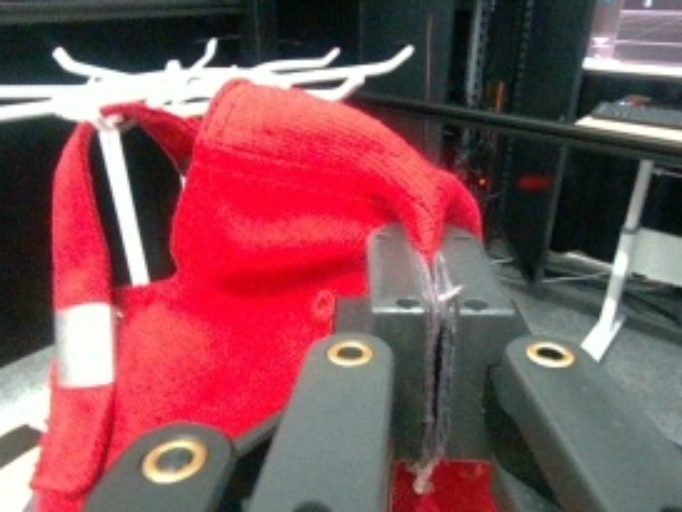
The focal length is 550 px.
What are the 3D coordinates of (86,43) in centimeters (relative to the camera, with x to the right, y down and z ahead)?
(-56.9, -47.6, 122.2)

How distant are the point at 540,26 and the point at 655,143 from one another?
959 mm

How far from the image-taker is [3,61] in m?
1.128

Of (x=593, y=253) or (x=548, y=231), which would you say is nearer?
(x=548, y=231)

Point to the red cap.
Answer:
[273,270]

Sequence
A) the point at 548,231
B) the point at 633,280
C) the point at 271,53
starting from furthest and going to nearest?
the point at 633,280 > the point at 548,231 > the point at 271,53

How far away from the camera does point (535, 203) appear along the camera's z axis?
178.4cm

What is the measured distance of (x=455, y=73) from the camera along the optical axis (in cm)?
201.1

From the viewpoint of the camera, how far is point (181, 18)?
1348mm

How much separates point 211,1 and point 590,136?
0.914 metres

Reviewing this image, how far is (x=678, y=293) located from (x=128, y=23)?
201.5 cm

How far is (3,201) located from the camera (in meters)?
1.253

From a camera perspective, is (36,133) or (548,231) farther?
(548,231)

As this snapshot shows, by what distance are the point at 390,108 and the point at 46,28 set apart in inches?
30.30

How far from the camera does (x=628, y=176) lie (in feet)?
6.453

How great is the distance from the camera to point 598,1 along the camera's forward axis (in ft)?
4.580

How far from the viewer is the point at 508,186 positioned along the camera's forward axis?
2.134 meters

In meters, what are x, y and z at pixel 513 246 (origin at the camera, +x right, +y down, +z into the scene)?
(0.666, -0.039, 2.066)
